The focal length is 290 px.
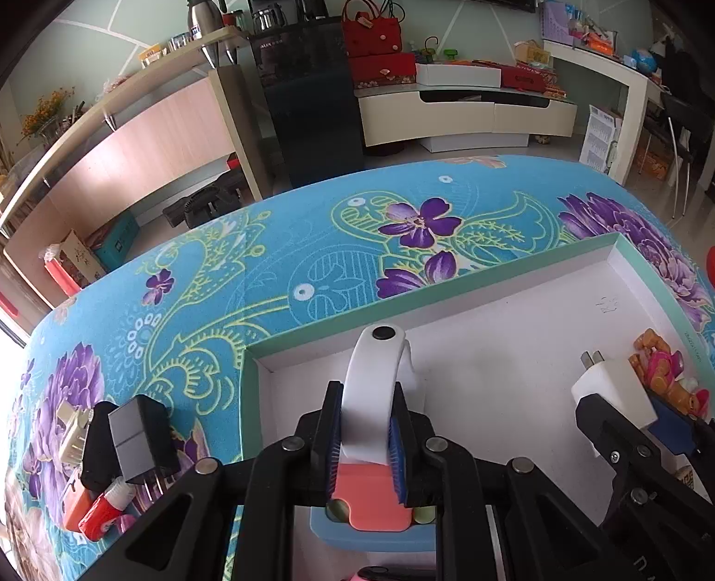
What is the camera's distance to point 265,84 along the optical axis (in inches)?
30.56

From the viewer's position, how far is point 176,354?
0.178m

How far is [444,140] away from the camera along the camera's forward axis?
46.67 inches

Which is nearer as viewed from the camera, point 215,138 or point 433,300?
point 433,300

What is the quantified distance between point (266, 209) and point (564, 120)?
5.820 ft

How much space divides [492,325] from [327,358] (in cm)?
10.1

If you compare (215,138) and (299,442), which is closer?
(299,442)

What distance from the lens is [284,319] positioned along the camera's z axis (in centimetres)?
18.4

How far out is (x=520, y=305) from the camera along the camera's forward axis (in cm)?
16.1

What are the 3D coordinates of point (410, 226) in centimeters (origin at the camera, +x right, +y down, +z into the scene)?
(4.2, -5.2, 22.0)

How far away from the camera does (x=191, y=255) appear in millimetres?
241

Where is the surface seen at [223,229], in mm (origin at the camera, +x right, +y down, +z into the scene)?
(-132, -63, 256)

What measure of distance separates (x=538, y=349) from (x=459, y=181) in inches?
7.04

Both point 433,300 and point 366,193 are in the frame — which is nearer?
point 433,300

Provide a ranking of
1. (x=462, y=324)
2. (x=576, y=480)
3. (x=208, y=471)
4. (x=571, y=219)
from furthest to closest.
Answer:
(x=571, y=219), (x=462, y=324), (x=576, y=480), (x=208, y=471)

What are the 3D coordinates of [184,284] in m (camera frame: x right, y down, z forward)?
(-0.152, -0.008, 0.218)

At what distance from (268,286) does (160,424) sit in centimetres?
12.6

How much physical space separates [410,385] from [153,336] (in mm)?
205

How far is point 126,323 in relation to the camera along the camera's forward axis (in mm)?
206

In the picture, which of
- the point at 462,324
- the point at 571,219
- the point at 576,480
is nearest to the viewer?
the point at 576,480

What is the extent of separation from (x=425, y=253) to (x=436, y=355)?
8.1 centimetres

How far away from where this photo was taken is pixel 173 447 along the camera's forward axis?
0.444 feet

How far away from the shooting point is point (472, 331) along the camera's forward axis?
6.14 inches
